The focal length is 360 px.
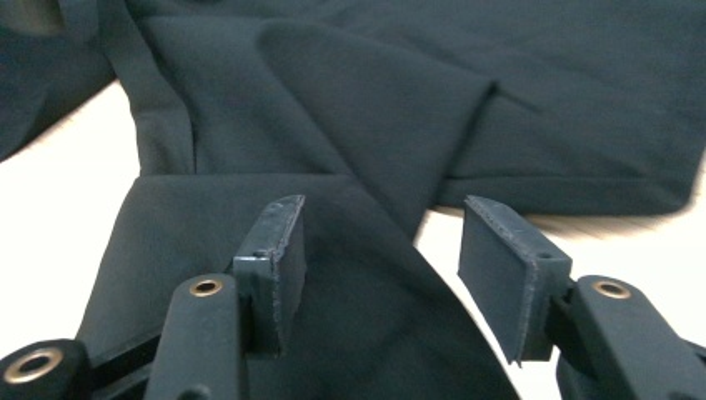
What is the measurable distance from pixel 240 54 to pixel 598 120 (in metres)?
0.165

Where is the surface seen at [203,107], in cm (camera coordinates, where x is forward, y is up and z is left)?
(17.9, 4.6, 7.3)

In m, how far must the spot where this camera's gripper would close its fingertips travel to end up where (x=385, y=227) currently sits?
0.013

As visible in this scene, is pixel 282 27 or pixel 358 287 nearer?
pixel 358 287

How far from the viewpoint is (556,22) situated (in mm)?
175

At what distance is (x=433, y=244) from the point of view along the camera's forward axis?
131 mm

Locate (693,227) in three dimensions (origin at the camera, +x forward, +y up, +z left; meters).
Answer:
(0.130, -0.010, -0.123)

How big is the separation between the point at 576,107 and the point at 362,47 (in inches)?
3.96

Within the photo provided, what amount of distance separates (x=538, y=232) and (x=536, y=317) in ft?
0.061

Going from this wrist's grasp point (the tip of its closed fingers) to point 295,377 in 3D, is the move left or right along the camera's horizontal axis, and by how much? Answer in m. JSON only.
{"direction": "left", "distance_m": 0.025}

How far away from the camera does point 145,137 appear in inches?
6.92

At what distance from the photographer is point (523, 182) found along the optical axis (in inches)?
5.44

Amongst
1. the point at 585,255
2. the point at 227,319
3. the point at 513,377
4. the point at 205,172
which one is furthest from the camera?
the point at 205,172

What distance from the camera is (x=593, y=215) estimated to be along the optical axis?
0.133 meters

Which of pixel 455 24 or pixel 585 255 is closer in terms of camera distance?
pixel 585 255

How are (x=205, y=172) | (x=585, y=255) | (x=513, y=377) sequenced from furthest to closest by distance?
(x=205, y=172) → (x=585, y=255) → (x=513, y=377)

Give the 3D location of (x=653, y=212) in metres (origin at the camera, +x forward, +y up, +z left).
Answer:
(0.132, -0.005, -0.111)

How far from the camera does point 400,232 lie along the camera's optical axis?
122 mm

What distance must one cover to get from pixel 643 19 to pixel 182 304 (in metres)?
0.225

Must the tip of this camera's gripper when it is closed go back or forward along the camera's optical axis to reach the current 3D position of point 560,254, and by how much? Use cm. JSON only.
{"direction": "back", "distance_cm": 4.2}

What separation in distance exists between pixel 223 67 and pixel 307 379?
150 millimetres

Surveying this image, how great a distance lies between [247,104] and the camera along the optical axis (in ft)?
0.568

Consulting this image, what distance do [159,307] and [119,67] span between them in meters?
0.146

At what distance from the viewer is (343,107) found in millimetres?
169

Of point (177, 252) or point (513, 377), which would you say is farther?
point (177, 252)

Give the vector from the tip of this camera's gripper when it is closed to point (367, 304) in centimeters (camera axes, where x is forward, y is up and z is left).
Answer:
(0.1, -2.6, 0.4)

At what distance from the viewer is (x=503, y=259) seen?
80mm
